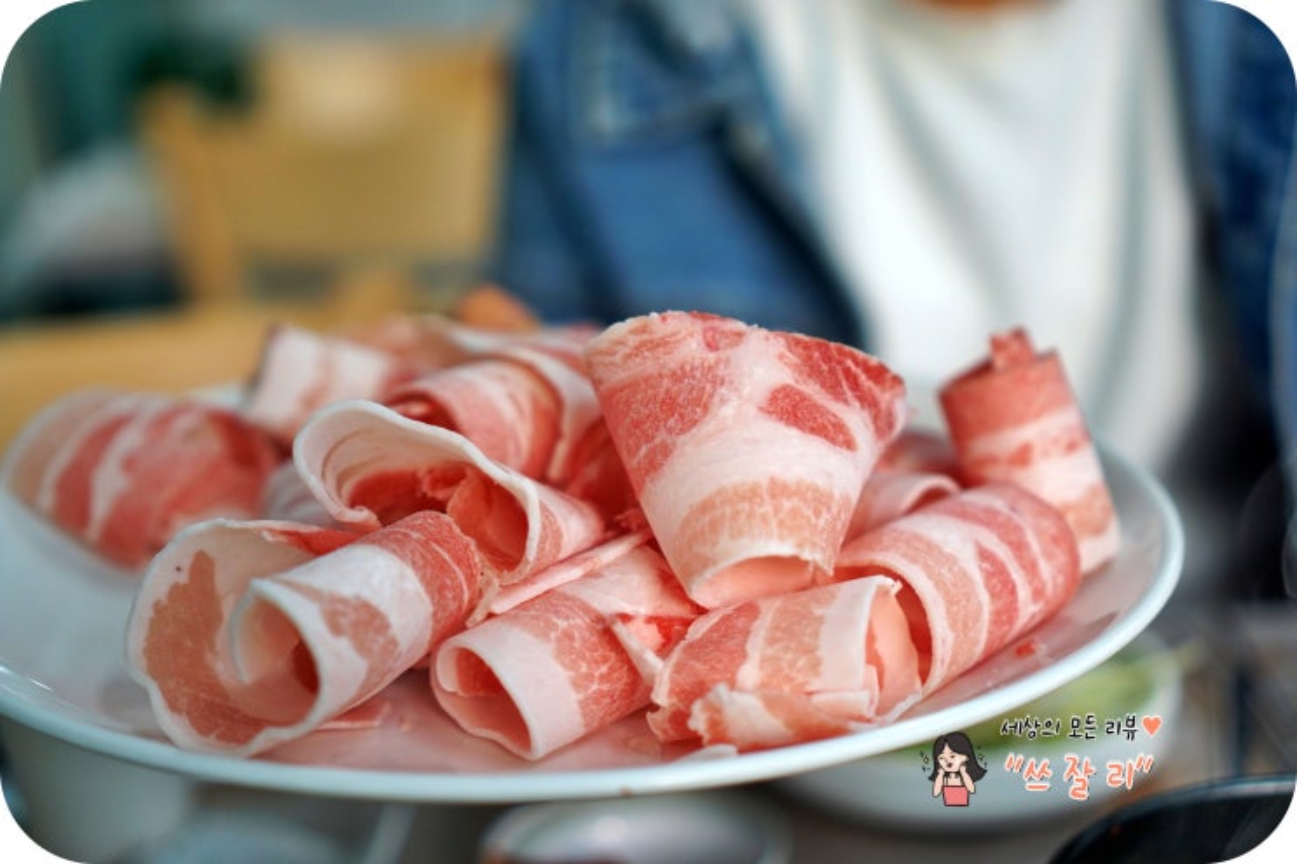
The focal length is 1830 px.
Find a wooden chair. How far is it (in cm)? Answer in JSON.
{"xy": [334, 164], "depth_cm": 208.5}
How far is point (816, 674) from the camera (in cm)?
78.5
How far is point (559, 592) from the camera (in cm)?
81.2
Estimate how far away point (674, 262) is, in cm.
137.9
